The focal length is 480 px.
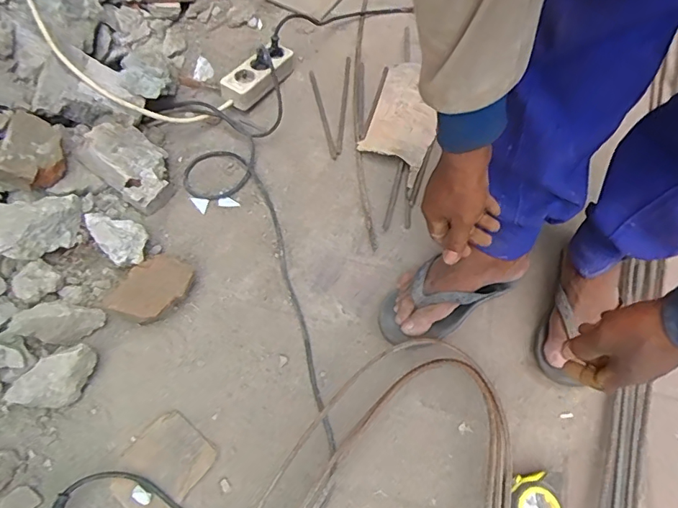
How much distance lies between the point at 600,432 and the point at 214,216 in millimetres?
637

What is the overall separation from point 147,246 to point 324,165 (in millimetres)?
320

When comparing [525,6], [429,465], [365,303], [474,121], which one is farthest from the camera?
[365,303]

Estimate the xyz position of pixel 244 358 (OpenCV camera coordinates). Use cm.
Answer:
(-13.2, 14.6, 66.7)

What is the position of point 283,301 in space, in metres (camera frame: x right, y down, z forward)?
(-0.083, 0.071, 0.715)

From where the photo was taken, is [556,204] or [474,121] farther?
[556,204]

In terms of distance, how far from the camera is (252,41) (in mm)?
967

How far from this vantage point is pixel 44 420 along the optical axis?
0.609 meters

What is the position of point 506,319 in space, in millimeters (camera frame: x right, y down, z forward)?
(250, 98, 713)

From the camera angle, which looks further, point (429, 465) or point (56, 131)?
point (56, 131)

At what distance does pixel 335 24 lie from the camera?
3.214ft

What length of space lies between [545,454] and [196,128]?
0.754 meters

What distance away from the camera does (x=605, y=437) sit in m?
0.618

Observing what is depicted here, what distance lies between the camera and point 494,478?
551 mm

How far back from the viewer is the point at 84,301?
0.679 metres

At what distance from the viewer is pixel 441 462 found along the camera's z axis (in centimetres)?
61.2

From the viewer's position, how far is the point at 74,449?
0.597 metres

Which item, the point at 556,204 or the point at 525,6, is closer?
the point at 525,6

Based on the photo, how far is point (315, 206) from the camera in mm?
792

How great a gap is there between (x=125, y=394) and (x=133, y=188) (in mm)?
308

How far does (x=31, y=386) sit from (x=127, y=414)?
4.74 inches

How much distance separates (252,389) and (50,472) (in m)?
0.258

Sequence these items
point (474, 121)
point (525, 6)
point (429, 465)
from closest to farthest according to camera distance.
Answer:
point (525, 6)
point (474, 121)
point (429, 465)
